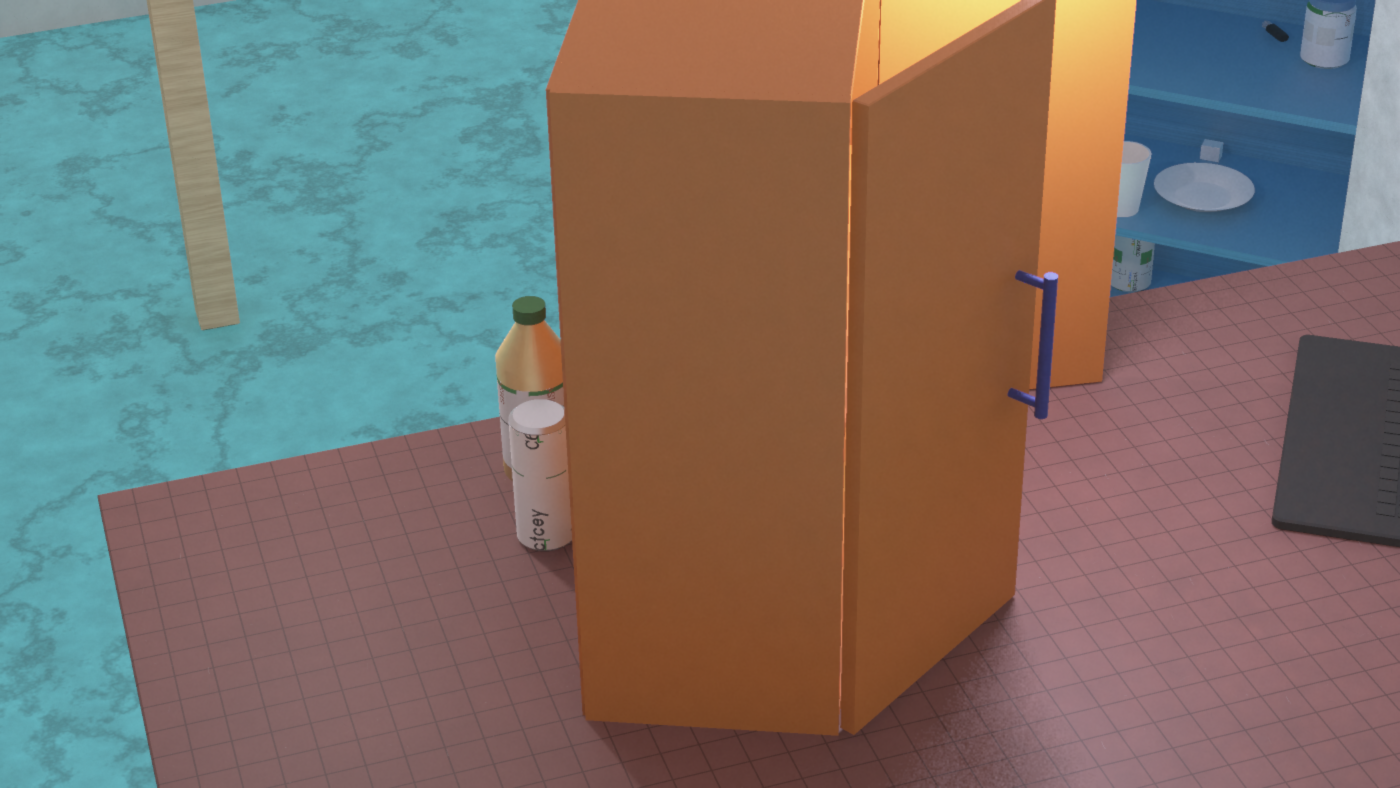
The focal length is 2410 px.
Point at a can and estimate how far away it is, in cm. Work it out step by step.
Location: (540, 474)
Edges: (535, 400), (544, 550)
Apparent size = sqrt((544 - 535)^2 + (550 - 400)^2) = 150 px
Physical size ≈ 13.9 cm
Depth = focal length * physical size / apparent size = 2410 * 13.9 / 150 = 223.3 cm
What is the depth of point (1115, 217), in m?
2.267
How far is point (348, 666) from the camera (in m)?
2.033
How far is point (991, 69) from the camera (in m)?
1.744
